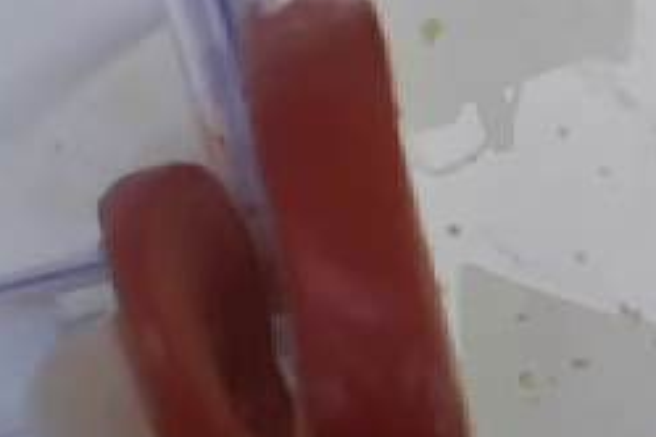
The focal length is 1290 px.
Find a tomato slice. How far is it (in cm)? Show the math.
Location: (378, 375)
Edge pixels: (286, 304), (430, 272)
Size in the image = √((430 − 286)² + (304 − 272)²) = 148 px
Real size ≈ 1.1 cm
Distance = focal length × real size ÷ size in the image = 1290 × 1.1 ÷ 148 = 9.6 cm
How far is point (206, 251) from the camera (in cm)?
18.2
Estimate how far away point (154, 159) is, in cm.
22.4
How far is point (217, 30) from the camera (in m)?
0.217
